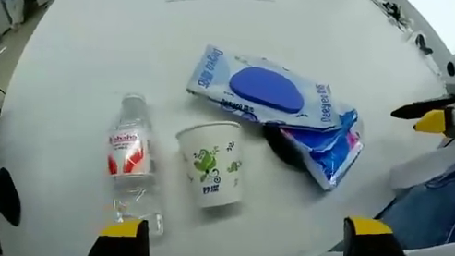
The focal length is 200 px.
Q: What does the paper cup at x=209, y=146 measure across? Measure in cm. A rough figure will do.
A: around 6 cm
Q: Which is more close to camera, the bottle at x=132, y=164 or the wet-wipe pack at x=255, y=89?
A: the bottle
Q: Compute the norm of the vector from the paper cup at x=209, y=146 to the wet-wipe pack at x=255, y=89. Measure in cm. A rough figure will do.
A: around 12 cm
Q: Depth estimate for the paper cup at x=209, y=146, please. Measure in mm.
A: around 184 mm
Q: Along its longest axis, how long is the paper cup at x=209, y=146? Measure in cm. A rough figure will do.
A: around 8 cm
